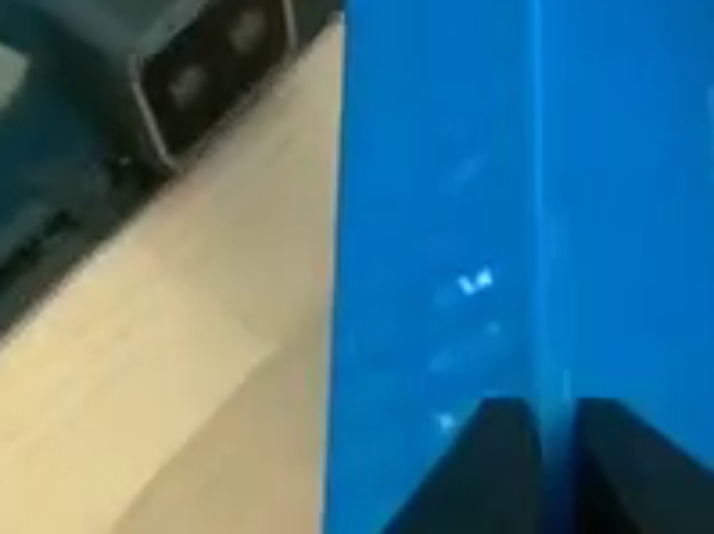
Q: the camera and the spot at <217, 514> less than 10 centimeters apart?
A: no
Q: Who is nearer to the camera, the spot at <317, 152> or the spot at <640, 241>?
A: the spot at <640, 241>
Q: Which is nearer to the camera, would you say: the spot at <647, 439> or the spot at <113, 363>?
A: the spot at <647, 439>
Q: The spot at <554, 77> is how far from the camera?
A: ~11.6 centimeters
Q: What is the depth value of the spot at <256, 213>?
A: ~26.1 centimeters
Q: Estimate the real-world distance between the spot at <317, 152> and the spot at <554, 77>.
A: ~15.3 centimeters
